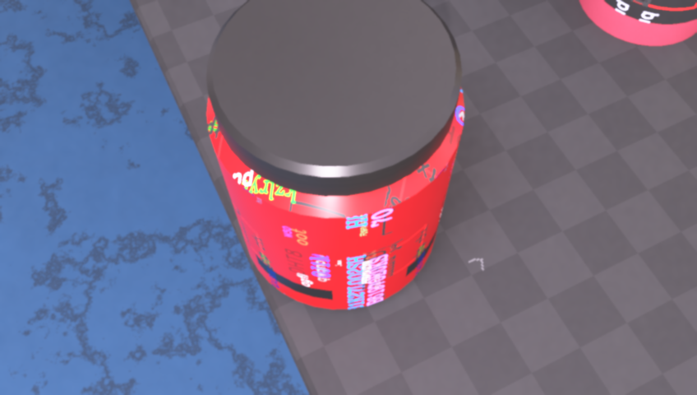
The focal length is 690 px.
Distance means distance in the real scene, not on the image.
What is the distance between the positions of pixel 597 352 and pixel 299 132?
0.155 m

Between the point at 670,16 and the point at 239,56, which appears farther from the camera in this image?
the point at 670,16

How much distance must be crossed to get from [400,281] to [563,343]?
2.69 inches

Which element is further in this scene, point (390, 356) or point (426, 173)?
point (390, 356)

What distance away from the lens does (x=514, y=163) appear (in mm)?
306

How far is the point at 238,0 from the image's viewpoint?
0.352 m

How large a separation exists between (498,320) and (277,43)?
0.142 metres

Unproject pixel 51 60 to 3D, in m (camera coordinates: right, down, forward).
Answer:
(-0.539, -0.248, 1.256)

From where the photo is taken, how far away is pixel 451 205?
0.296 metres

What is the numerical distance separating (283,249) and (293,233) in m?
0.018

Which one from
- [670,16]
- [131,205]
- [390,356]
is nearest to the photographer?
[390,356]

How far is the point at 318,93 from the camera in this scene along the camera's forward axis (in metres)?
0.193

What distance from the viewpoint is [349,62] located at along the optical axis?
0.199 meters

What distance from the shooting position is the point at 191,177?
114.0cm

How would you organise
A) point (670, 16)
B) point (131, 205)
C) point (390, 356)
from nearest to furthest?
point (390, 356), point (670, 16), point (131, 205)

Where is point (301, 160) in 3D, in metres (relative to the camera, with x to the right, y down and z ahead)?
(-0.013, -0.010, 0.183)

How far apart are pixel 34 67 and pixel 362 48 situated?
3.962ft

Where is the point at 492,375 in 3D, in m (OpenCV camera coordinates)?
(0.055, 0.067, 0.262)

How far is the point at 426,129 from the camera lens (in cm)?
18.8

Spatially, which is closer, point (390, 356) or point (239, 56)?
point (239, 56)

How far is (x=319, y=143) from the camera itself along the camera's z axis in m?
0.186

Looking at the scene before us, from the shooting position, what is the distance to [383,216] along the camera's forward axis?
20.3 cm

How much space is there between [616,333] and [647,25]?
5.87 inches
